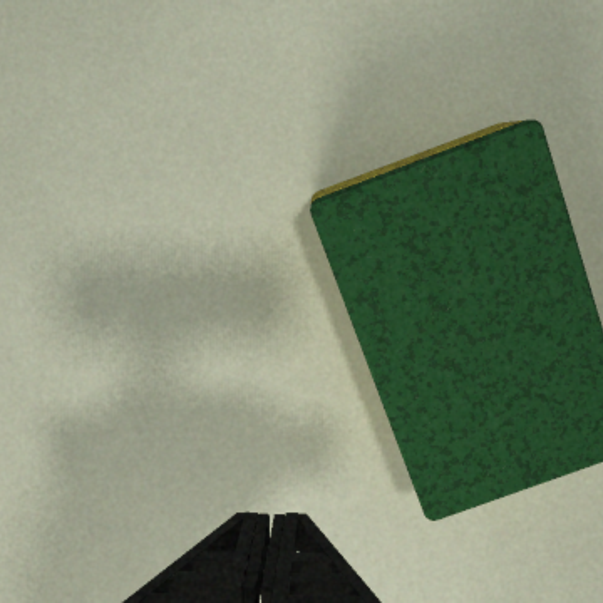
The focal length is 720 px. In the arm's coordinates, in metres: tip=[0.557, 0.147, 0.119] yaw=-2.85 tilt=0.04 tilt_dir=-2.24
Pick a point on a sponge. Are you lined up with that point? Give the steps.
Sponge: pixel (476, 317)
Going straight down, the gripper lands at: (297, 312)
Gap right in the picture ≈ 0.055 m
Gap up in the picture ≈ 0.008 m
Picture right, in the arm's axes = (cos(yaw), sin(yaw)) = (cos(-2.85), sin(-2.85)) = (-0.958, -0.287)
Picture up, in the arm's axes = (-sin(yaw), cos(yaw)) = (0.287, -0.958)
Move = gap right × picture right + gap up × picture up = 0.055 × (-0.958, -0.287) + 0.008 × (0.287, -0.958) = (-0.050, -0.023) m
New position = tip + move = (0.557, 0.147) + (-0.050, -0.023) = (0.507, 0.124) m
Length of the move = √((-0.050)² + (-0.023)²) = 0.055 m
Lined up (within 0.02 m)? 0.055 ≥ 0.02, so no
